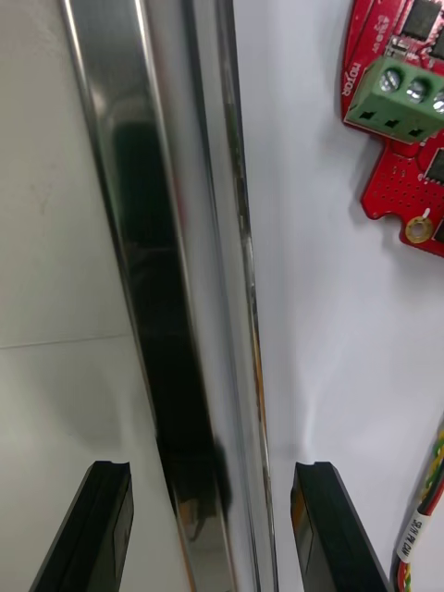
The distance between the lens and the spot at pixel [400, 388] is 0.11 metres.
When the spot at pixel [310, 54] and the spot at pixel [77, 389] are compared by distance to the camera, the closer is the spot at pixel [310, 54].
Measured in 3D, the distance from the spot at pixel [385, 487] to the spot at pixel [77, 389] is 0.10 metres.
The image puts the spot at pixel [72, 132] at a depth of 0.08 metres.
The camera sees the spot at pixel [385, 487] at a depth of 0.12 metres.
The actual distance between the spot at pixel [400, 388] and the spot at pixel [314, 332] is close to 0.03 metres.
In camera coordinates, the spot at pixel [211, 335] has a depth of 0.07 metres.
In this image, the depth of the spot at pixel [314, 332] is roughly 0.10 metres.
